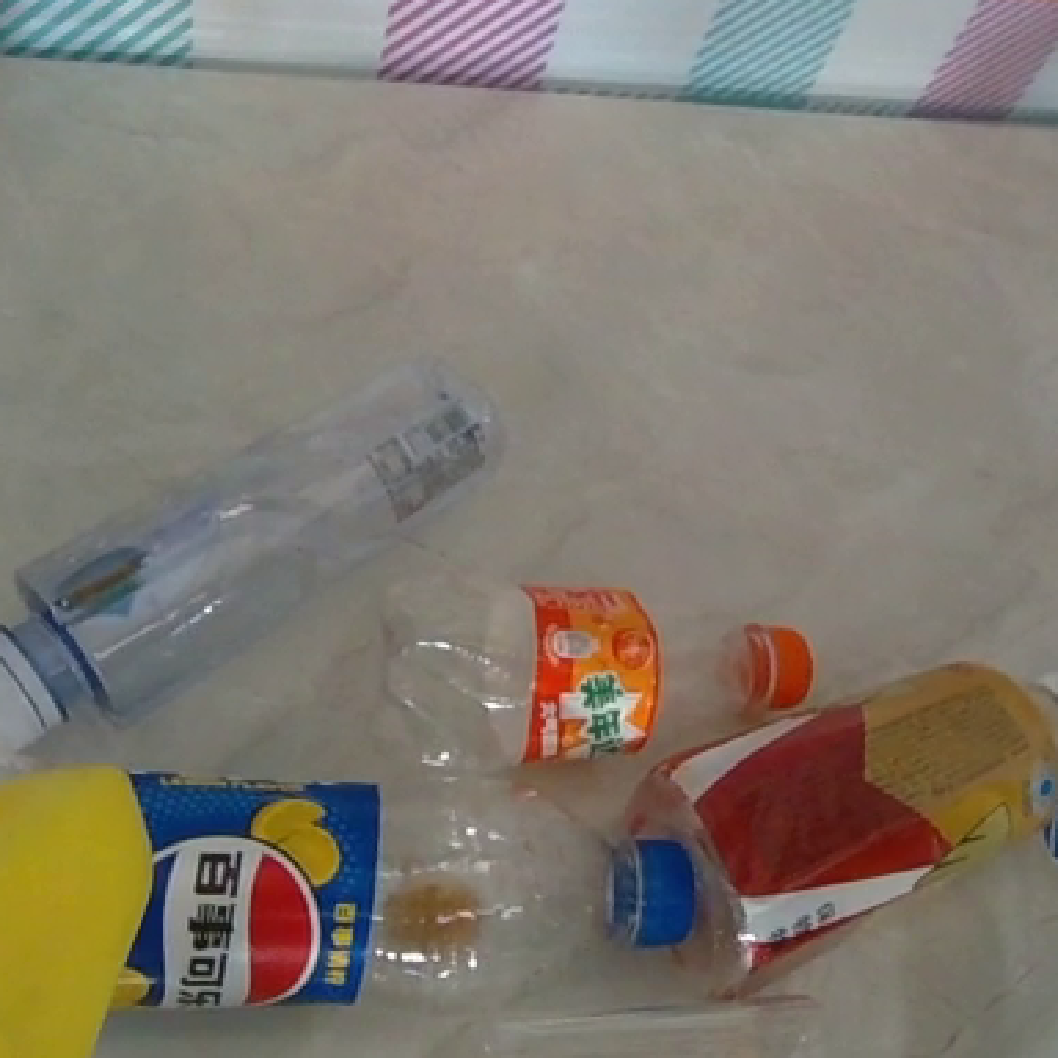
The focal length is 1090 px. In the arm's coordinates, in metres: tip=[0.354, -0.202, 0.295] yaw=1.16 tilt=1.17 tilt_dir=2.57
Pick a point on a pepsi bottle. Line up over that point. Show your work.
Pepsi bottle: at (265, 902)
Spot straight below the gripper: below the image
Error right in the image ≈ -0.028 m
Error up in the image ≈ 0.044 m
Image right, in the arm's axes = (cos(yaw), sin(yaw)) = (cos(1.16), sin(1.16)) = (0.399, 0.917)
Image up, in the arm's axes = (-sin(yaw), cos(yaw)) = (-0.917, 0.399)
Move = error right × image right + error up × image up = -0.028 × (0.399, 0.917) + 0.044 × (-0.917, 0.399) = (-0.052, -0.008) m
New position = tip + move = (0.354, -0.202) + (-0.052, -0.008) = (0.302, -0.210) m
Length of the move = √((-0.052)² + (-0.008)²) = 0.053 m
Lined up before the move (within 0.02 m)? 0.053 ≥ 0.02, so no
